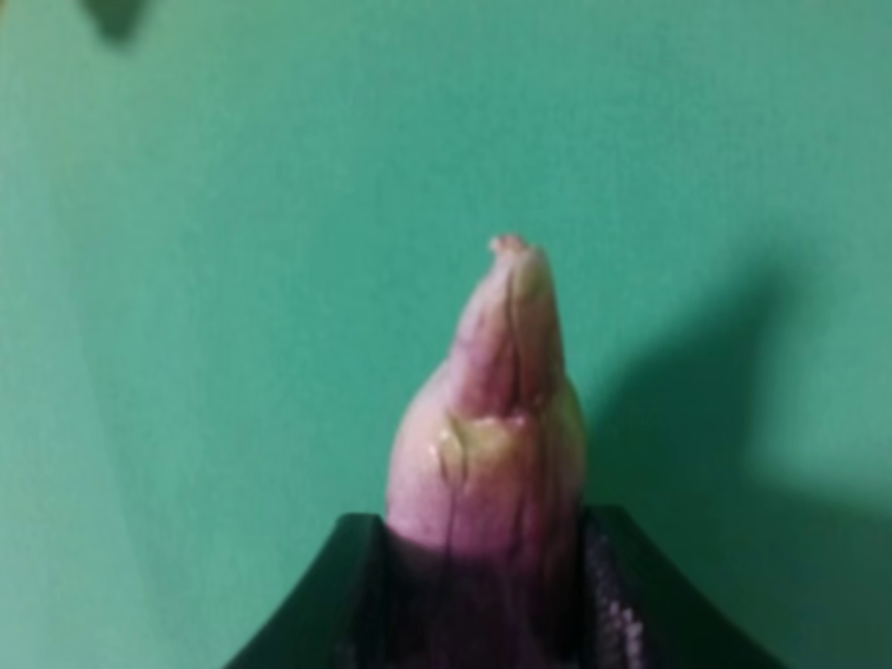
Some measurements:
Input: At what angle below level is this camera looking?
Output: ~65 degrees
